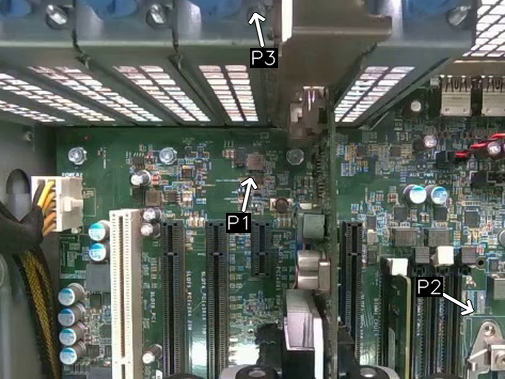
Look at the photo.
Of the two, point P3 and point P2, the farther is point P2.
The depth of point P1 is 7.7 inches.
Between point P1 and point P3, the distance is 4.5 inches.
